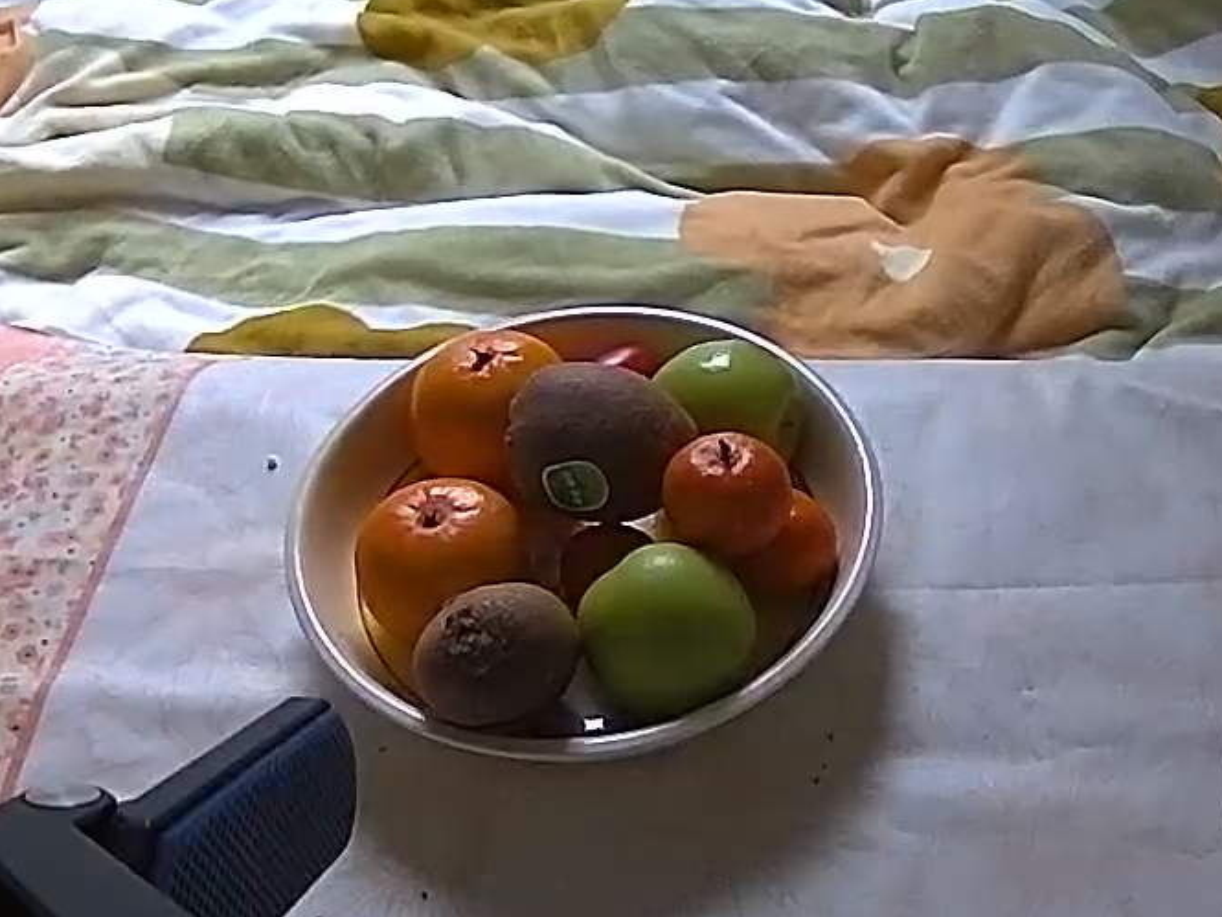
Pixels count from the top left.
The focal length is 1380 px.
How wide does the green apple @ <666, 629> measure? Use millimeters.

52 millimeters.

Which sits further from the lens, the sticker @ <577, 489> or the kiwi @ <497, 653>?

The sticker.

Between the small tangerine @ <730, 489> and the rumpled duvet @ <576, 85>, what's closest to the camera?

The small tangerine.

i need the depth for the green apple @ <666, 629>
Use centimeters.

39.4 centimeters.

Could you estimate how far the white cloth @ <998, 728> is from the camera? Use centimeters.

42.3 centimeters.

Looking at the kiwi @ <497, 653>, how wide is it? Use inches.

2.0 inches.

